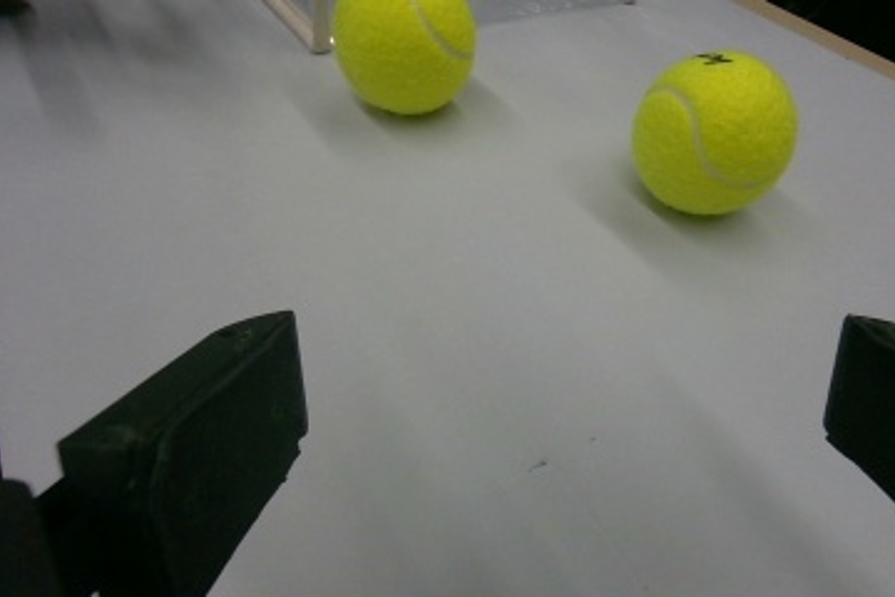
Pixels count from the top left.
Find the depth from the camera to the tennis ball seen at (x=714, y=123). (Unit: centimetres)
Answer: 19.9 centimetres
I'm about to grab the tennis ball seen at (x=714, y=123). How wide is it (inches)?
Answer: 2.5 inches
